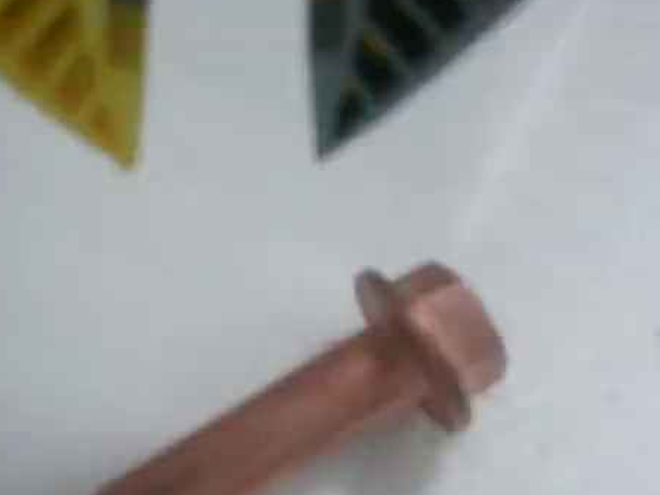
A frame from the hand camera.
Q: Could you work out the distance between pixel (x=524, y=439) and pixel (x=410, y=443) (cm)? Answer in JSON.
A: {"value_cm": 3.1}
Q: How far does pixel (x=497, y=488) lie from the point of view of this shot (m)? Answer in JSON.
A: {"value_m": 0.195}
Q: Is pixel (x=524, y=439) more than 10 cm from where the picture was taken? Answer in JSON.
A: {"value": true}
